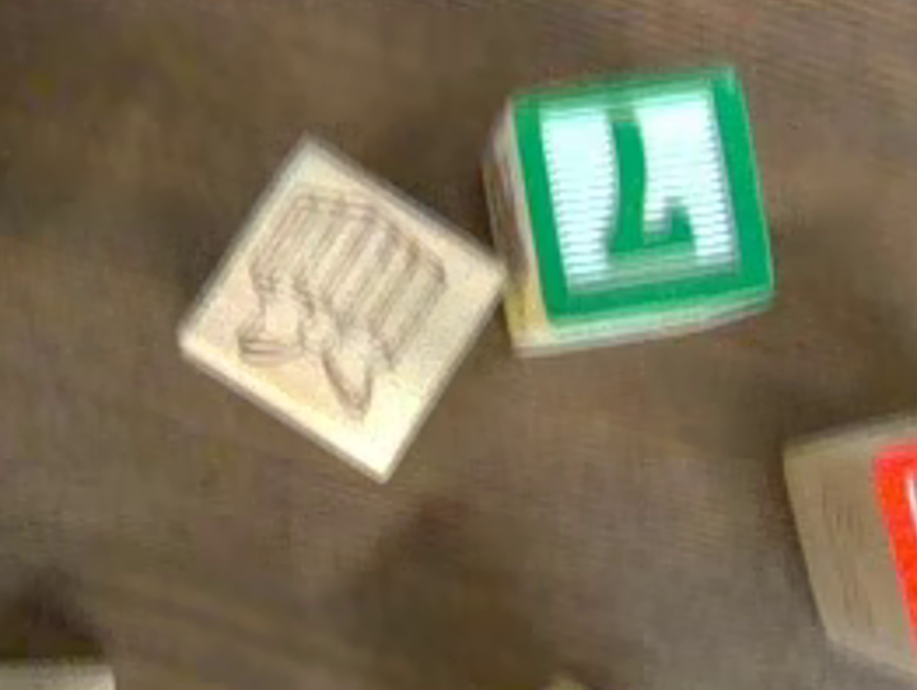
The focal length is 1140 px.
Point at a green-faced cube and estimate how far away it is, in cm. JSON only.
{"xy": [624, 187], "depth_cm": 14.4}
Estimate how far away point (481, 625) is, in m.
0.172
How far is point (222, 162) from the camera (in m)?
0.172
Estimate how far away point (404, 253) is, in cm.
14.2
